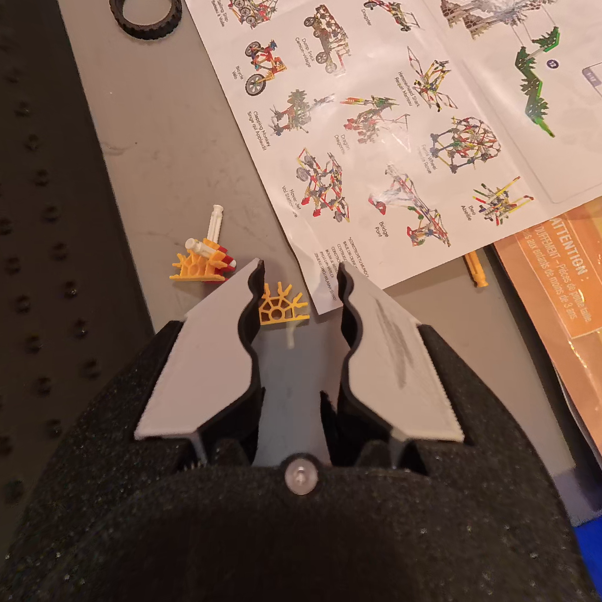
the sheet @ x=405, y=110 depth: 17.2 cm
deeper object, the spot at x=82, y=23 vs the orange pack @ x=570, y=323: The spot at x=82, y=23
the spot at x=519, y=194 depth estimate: 16.1 cm
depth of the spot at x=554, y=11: 18.0 cm
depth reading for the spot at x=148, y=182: 17.7 cm
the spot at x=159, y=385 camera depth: 7.3 cm
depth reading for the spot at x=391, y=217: 16.7 cm
